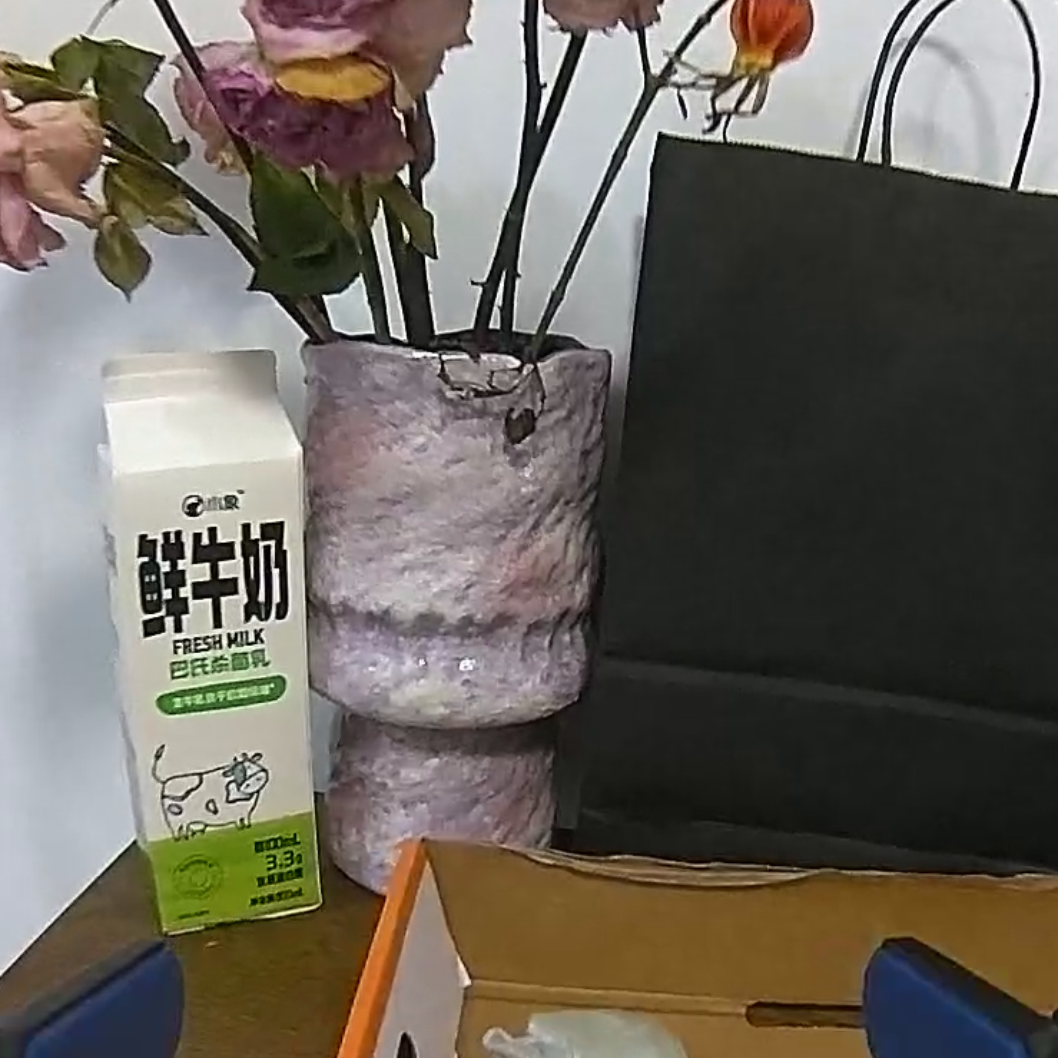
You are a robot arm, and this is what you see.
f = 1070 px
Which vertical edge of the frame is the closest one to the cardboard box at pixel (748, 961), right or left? Right
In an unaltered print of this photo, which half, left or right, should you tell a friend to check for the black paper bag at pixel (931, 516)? Right
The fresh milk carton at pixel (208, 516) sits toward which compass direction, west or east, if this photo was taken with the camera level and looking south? East
